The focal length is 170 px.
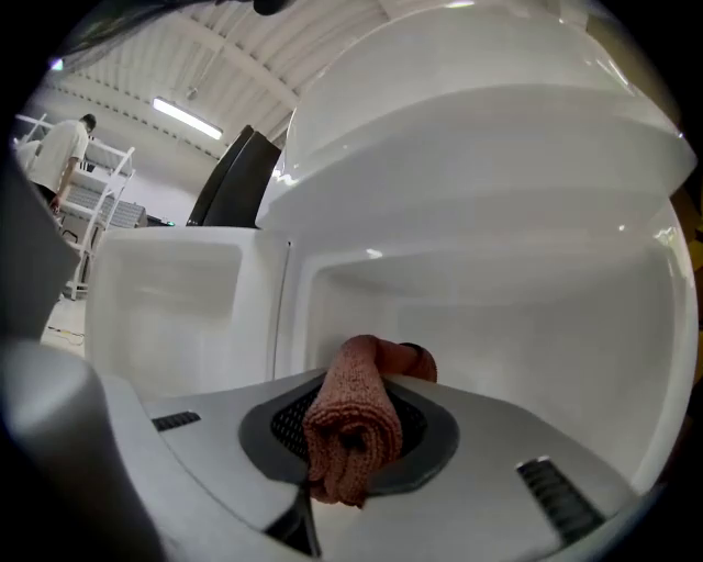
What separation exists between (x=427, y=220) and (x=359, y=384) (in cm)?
8.4

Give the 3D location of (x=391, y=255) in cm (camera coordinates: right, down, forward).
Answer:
(2.2, -1.4, 9.2)

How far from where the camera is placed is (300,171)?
7.8 centimetres

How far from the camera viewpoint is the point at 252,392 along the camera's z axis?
0.189 feet

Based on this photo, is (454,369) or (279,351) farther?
(454,369)

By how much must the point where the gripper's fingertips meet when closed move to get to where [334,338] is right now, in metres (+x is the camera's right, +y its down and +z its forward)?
(-0.008, -0.007, 0.020)

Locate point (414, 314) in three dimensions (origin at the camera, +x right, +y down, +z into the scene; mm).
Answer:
(87, 48, 223)

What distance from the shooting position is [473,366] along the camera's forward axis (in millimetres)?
171

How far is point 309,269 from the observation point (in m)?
0.121

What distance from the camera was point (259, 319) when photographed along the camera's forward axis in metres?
0.109

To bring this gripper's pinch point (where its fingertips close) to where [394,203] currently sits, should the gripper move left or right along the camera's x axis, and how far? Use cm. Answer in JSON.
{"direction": "right", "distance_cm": 2.8}

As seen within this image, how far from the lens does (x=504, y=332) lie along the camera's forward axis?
0.159 m

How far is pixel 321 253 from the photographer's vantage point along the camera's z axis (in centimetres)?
11.5

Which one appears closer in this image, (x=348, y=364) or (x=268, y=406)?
(x=268, y=406)

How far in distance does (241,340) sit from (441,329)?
22.4 centimetres

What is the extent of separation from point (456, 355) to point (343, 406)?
200 millimetres

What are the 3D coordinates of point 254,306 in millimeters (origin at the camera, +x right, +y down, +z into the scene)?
(-72, 20, 110)

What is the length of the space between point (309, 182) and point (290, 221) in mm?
35

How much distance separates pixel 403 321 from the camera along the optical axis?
0.745 ft

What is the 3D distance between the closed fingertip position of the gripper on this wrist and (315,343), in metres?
0.023

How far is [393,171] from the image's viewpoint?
64 millimetres

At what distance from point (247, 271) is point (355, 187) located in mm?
98

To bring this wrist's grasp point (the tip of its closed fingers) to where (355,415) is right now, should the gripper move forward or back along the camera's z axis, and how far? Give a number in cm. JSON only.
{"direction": "back", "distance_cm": 5.6}

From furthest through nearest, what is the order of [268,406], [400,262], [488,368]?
[488,368] > [400,262] > [268,406]

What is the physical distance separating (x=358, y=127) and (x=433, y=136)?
3.3 centimetres

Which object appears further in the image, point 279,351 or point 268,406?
point 279,351

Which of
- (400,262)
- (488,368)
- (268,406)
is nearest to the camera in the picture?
(268,406)
